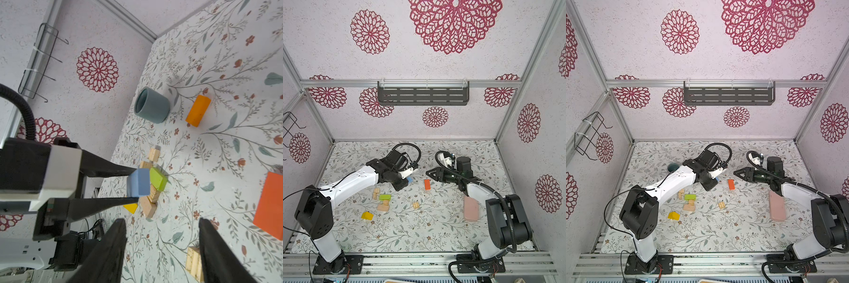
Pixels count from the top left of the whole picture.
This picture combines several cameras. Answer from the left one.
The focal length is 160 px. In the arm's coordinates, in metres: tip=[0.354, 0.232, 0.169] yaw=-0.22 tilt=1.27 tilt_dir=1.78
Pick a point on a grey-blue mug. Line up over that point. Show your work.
Grey-blue mug: at (152, 105)
Where the gripper would land: (268, 235)
Offset right in the picture ≈ -0.159 m
Offset up in the picture ≈ 0.271 m
Picture right, in the arm's axes = (cos(yaw), sin(yaw)) = (cos(-0.22), sin(-0.22)) = (0.976, -0.218)
Picture up, in the arm's axes = (-sin(yaw), cos(yaw)) = (0.218, 0.976)
Move = offset right · picture right + offset up · picture up = -0.159 · (0.976, -0.218) + 0.271 · (0.218, 0.976) = (-0.096, 0.299) m
Target = tip + move = (0.354, 0.232) + (-0.096, 0.299) = (0.258, 0.531) m
Length of the move = √((-0.096)² + 0.299²) = 0.314 m
Lined up before the move (within 0.02 m)? 0.314 ≥ 0.02, so no
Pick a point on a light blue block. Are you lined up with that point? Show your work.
Light blue block: at (139, 182)
Where the gripper would land: (268, 235)
Offset right in the picture ≈ -0.076 m
Offset up in the picture ≈ 0.052 m
Picture right, in the arm's axes = (cos(yaw), sin(yaw)) = (cos(-0.22), sin(-0.22)) = (0.976, -0.218)
Picture up, in the arm's axes = (-sin(yaw), cos(yaw)) = (0.218, 0.976)
Move = offset right · picture right + offset up · picture up = -0.076 · (0.976, -0.218) + 0.052 · (0.218, 0.976) = (-0.063, 0.067) m
Target = tip + move = (0.354, 0.232) + (-0.063, 0.067) = (0.291, 0.299) m
Length of the move = √((-0.063)² + 0.067²) = 0.092 m
Lined up (within 0.02 m)? 0.092 ≥ 0.02, so no
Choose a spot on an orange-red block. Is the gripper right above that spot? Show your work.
Orange-red block: at (276, 204)
Where the gripper would land: (268, 235)
Offset right in the picture ≈ 0.019 m
Offset up in the picture ≈ 0.026 m
Picture right, in the arm's axes = (cos(yaw), sin(yaw)) = (cos(-0.22), sin(-0.22)) = (0.976, -0.218)
Picture up, in the arm's axes = (-sin(yaw), cos(yaw)) = (0.218, 0.976)
Move = offset right · picture right + offset up · picture up = 0.019 · (0.976, -0.218) + 0.026 · (0.218, 0.976) = (0.024, 0.021) m
Target = tip + move = (0.354, 0.232) + (0.024, 0.021) = (0.378, 0.253) m
Length of the move = √(0.024² + 0.021²) = 0.032 m
Lined up (within 0.02 m)? 0.032 ≥ 0.02, so no
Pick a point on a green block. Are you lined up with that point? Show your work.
Green block: at (158, 179)
Where the gripper would land: (268, 235)
Offset right in the picture ≈ -0.195 m
Offset up in the picture ≈ 0.111 m
Picture right, in the arm's axes = (cos(yaw), sin(yaw)) = (cos(-0.22), sin(-0.22)) = (0.976, -0.218)
Picture up, in the arm's axes = (-sin(yaw), cos(yaw)) = (0.218, 0.976)
Move = offset right · picture right + offset up · picture up = -0.195 · (0.976, -0.218) + 0.111 · (0.218, 0.976) = (-0.166, 0.151) m
Target = tip + move = (0.354, 0.232) + (-0.166, 0.151) = (0.188, 0.383) m
Length of the move = √((-0.166)² + 0.151²) = 0.224 m
Lined up (within 0.02 m)? 0.224 ≥ 0.02, so no
